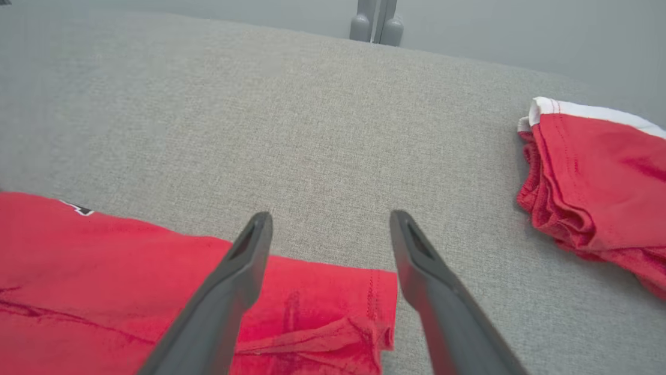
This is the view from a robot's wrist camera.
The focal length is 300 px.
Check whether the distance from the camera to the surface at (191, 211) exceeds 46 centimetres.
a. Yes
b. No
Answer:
b. No
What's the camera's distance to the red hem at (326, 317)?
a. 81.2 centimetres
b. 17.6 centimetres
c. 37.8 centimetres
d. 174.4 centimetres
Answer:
b. 17.6 centimetres
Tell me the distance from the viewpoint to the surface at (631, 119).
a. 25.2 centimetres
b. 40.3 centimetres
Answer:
a. 25.2 centimetres
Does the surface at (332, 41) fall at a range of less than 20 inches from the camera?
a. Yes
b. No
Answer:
a. Yes
